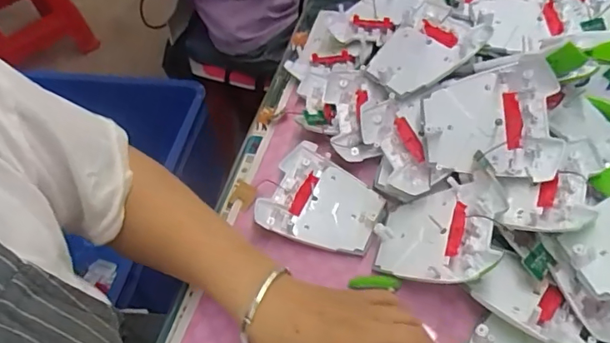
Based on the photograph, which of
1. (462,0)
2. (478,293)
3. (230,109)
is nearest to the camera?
(478,293)

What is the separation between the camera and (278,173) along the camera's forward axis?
0.513m

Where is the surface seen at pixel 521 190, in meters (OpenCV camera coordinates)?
(0.179, 0.016, 0.411)

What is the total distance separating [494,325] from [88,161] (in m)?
0.330

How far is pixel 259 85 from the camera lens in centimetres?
98.1

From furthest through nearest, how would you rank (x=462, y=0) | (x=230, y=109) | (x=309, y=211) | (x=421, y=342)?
(x=230, y=109), (x=462, y=0), (x=309, y=211), (x=421, y=342)

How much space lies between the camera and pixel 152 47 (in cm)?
199.2

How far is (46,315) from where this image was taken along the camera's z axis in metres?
0.265

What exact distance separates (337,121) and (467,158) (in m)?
0.141

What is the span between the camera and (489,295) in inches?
14.92

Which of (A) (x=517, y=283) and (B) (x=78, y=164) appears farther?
(A) (x=517, y=283)

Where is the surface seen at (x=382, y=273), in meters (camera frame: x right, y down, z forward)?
(0.067, 0.088, 0.425)

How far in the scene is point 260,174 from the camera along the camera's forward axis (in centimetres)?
51.2

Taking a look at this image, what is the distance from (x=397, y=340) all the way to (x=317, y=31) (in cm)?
43.4

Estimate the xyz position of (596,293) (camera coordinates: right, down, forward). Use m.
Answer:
(0.206, 0.086, 0.350)

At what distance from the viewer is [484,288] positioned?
1.260 ft

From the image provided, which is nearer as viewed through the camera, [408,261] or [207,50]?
[408,261]

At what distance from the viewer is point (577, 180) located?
0.407 metres

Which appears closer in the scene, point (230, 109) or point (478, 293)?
point (478, 293)

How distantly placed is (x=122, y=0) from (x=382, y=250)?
193.8 cm

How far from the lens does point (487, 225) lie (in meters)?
0.395

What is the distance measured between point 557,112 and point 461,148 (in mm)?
141

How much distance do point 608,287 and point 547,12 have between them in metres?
0.283
